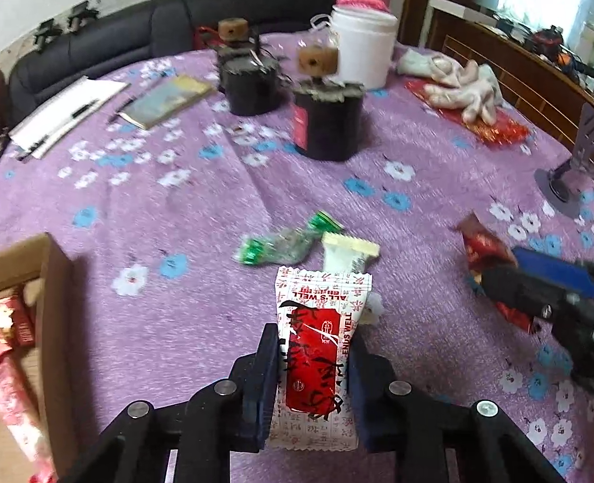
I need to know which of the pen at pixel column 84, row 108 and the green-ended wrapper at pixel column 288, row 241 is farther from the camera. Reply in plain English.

It's the pen.

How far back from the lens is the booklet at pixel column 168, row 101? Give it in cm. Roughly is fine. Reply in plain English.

Roughly 30 centimetres.

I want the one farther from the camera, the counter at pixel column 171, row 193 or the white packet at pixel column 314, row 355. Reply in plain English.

The counter is further away.

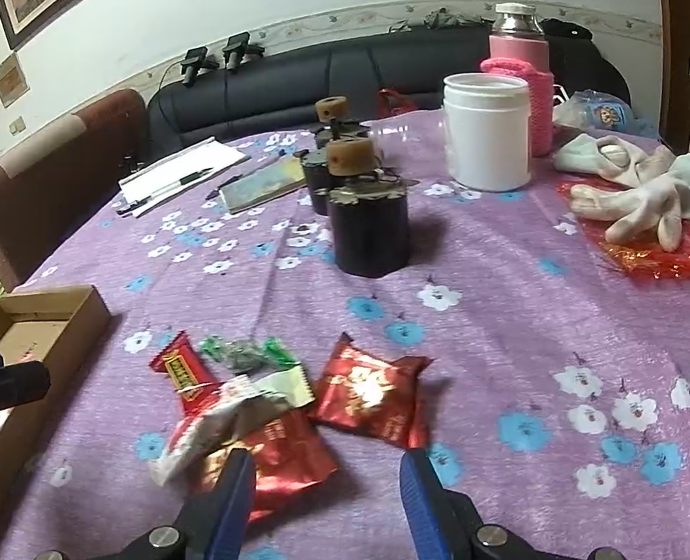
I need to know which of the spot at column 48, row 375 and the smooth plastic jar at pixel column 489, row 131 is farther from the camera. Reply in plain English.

It's the smooth plastic jar at pixel column 489, row 131.

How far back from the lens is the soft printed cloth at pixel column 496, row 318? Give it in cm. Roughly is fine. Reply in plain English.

Roughly 24 centimetres.

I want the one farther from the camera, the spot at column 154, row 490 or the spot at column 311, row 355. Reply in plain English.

The spot at column 311, row 355 is further away.

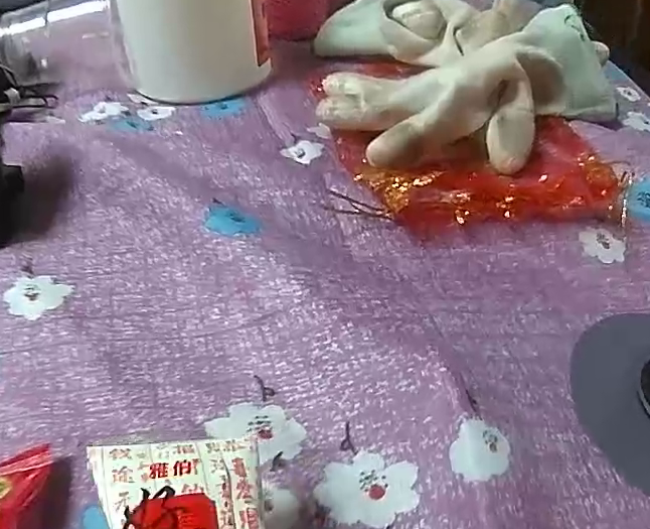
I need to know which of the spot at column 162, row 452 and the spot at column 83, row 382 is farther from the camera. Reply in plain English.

It's the spot at column 83, row 382.

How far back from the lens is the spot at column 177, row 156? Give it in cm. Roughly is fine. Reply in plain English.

Roughly 27 centimetres.

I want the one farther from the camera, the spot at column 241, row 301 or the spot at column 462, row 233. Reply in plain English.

The spot at column 462, row 233 is further away.

